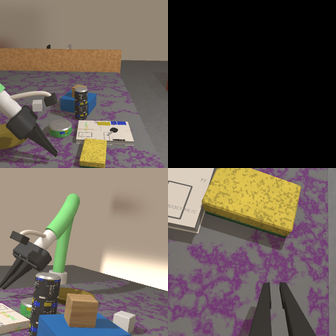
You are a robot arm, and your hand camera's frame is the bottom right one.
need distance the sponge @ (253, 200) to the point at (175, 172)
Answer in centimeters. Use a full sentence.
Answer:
Going straight from the sponge @ (253, 200) to the point at (175, 172) covers 10.2cm.
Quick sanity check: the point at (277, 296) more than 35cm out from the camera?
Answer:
No
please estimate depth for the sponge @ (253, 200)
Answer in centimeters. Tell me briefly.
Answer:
The camera depth at the sponge @ (253, 200) is 17.6cm.
